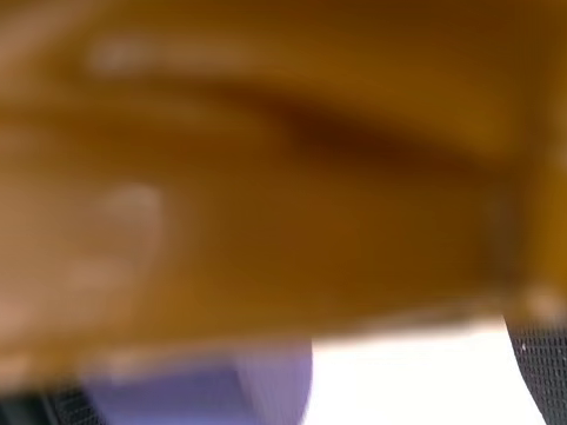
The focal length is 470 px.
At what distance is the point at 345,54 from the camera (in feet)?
0.175

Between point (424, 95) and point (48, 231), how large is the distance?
0.151 ft

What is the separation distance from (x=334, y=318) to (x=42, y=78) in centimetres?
4.3

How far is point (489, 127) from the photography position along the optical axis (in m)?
0.054

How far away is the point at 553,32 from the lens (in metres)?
0.057

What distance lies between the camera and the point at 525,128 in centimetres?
5.5

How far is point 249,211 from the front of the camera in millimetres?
53

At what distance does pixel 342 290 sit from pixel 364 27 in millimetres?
31

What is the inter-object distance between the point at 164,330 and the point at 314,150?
0.088 ft

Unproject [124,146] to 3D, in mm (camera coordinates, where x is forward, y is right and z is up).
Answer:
(52, -18, 8)

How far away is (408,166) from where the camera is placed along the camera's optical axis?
0.175 feet

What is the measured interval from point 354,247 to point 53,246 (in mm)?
34

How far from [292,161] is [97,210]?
2.3cm

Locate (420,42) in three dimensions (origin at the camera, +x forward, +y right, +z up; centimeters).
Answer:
(5.5, 1.7, 2.1)

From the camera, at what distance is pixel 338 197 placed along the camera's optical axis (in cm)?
5.3

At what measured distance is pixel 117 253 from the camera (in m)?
0.053

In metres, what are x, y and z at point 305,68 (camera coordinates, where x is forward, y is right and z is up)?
(0.052, 0.002, 0.016)

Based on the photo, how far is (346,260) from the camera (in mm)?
52
